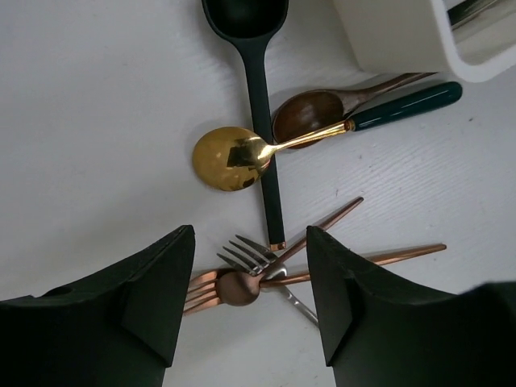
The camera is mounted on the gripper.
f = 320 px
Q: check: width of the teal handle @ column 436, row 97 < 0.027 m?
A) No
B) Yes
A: B
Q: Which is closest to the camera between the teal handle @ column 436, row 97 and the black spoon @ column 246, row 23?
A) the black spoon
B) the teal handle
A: A
